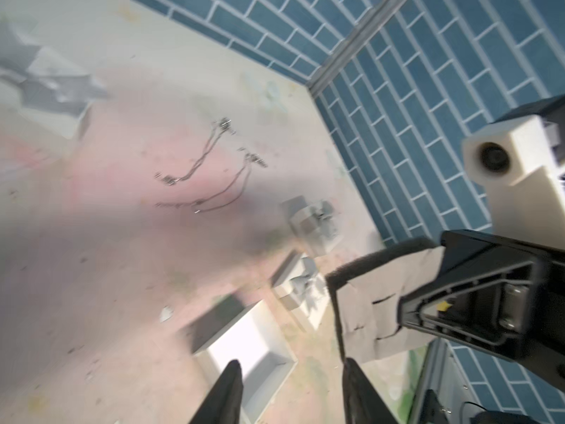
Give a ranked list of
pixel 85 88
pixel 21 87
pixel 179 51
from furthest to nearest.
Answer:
1. pixel 179 51
2. pixel 85 88
3. pixel 21 87

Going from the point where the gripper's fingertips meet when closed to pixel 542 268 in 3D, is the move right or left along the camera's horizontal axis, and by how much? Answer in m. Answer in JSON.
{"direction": "right", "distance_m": 0.127}

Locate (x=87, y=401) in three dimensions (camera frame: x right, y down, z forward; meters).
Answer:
(-0.127, 0.115, 0.152)

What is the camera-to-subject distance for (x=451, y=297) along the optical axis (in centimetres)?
12.4

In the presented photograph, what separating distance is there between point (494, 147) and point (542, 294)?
0.076 metres

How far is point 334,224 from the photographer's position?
382 mm

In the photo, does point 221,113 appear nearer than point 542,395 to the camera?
Yes

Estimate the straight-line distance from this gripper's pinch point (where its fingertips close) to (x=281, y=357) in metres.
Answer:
0.183

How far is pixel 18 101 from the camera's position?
0.588 feet

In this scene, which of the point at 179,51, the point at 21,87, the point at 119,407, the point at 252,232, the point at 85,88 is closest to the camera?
the point at 119,407

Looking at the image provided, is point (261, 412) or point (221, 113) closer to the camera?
point (261, 412)

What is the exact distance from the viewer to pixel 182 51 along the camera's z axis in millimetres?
378

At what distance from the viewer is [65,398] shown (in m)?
0.147

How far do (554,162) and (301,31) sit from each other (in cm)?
56.3

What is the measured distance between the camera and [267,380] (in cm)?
23.3

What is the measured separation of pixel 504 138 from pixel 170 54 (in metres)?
0.399

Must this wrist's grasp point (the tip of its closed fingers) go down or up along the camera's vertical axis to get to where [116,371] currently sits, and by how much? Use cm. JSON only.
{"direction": "down", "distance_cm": 5.0}

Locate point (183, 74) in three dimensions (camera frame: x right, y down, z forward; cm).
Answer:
(-14.0, -18.2, 35.7)

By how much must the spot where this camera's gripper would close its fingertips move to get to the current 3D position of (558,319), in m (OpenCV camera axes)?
(0.134, -0.006, 0.018)

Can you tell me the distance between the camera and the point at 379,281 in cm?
11.9

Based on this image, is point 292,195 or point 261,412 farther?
point 292,195

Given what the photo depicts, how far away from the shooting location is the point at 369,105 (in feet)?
2.103

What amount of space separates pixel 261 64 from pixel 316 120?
0.180m

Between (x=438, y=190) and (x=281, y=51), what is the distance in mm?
480

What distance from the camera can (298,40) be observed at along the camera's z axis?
56.5 cm

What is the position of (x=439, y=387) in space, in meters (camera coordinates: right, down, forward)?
(0.330, 0.345, 0.464)

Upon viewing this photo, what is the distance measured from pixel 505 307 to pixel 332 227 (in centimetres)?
26.2
